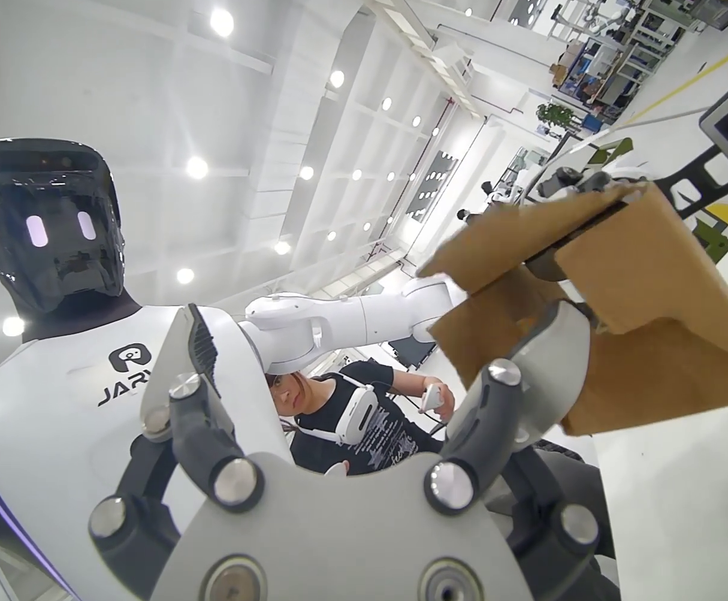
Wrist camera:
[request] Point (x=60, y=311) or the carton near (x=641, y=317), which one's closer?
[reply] carton near (x=641, y=317)
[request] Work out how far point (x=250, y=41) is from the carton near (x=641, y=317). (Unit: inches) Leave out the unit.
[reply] 198.6
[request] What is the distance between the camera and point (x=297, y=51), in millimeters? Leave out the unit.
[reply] 3618
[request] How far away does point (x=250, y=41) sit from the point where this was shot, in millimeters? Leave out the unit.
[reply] 3417
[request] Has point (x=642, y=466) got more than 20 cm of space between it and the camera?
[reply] yes
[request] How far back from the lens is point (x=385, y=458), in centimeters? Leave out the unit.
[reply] 78.0
